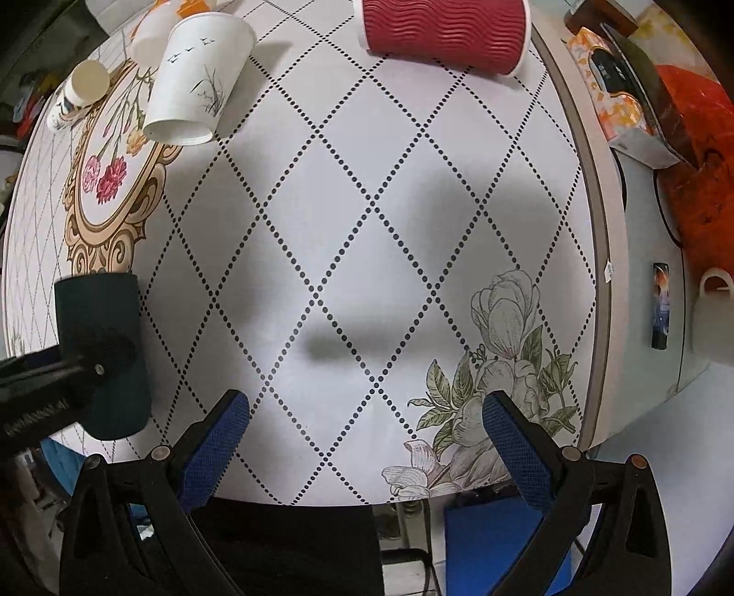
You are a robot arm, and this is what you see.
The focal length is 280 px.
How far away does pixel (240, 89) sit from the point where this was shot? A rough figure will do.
Its depth is about 16cm.
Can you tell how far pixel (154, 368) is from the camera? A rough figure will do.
The depth is 18cm.
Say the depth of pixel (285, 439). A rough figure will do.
Around 18cm.
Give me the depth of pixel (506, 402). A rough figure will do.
Pixel (506, 402) sits about 9cm away.
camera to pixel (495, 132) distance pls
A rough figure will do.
16cm from the camera.
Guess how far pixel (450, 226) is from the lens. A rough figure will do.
Close to 17cm.
